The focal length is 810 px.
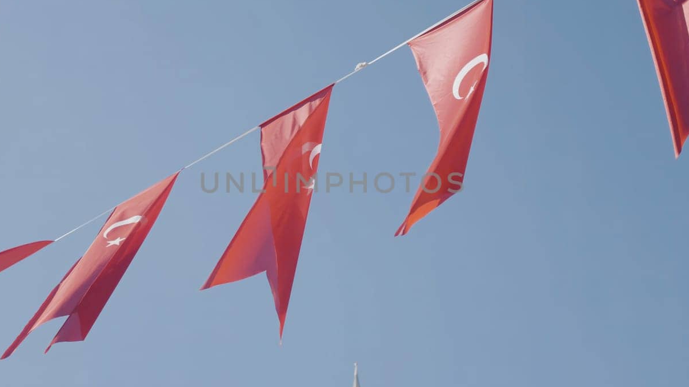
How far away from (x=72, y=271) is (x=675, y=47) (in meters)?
8.58

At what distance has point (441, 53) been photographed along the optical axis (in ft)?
33.1

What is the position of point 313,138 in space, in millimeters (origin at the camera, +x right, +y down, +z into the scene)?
(-398, -709, 10570)

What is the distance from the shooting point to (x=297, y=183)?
1037 cm

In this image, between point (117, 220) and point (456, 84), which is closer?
point (456, 84)

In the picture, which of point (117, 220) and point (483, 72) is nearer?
point (483, 72)

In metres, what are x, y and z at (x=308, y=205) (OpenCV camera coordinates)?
(-0.46, 0.15, 10.23)

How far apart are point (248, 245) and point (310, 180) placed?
1.15m

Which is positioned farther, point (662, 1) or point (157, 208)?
point (157, 208)

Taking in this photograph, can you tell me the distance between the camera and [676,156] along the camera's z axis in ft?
26.5

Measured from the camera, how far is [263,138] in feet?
35.3

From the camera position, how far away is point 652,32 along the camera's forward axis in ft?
30.1

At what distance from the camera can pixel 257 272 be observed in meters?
10.0

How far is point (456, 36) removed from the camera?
33.0 feet

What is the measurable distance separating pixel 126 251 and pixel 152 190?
1.04 meters

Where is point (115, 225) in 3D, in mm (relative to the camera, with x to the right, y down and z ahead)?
(-3324, 468, 11750)

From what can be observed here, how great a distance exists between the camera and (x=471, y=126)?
9.24m

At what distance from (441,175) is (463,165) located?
34 cm

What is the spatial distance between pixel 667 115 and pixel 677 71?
63 cm

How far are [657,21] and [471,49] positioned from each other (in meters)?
2.11

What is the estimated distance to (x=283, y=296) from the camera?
965cm
